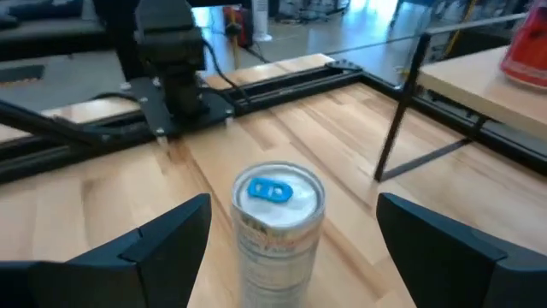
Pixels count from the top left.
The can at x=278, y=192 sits 1.8 inches from the gripper's fingertips.
